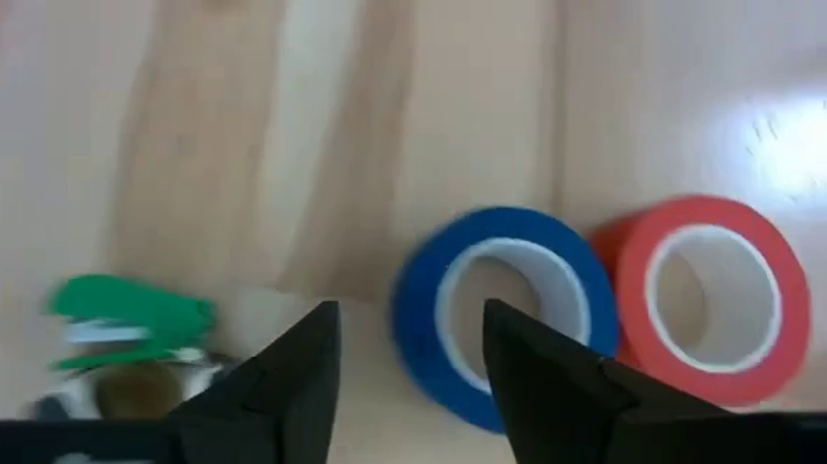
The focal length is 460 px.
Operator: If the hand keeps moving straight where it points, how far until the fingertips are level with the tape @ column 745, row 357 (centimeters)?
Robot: About 1.3 cm.
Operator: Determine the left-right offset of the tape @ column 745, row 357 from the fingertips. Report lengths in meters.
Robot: My estimate is 0.094 m right.
